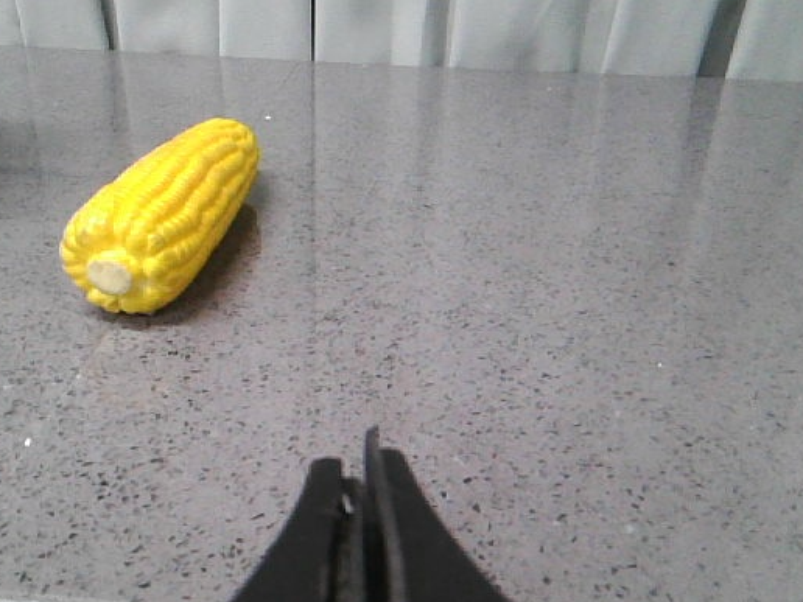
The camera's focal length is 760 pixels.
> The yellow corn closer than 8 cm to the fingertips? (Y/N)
N
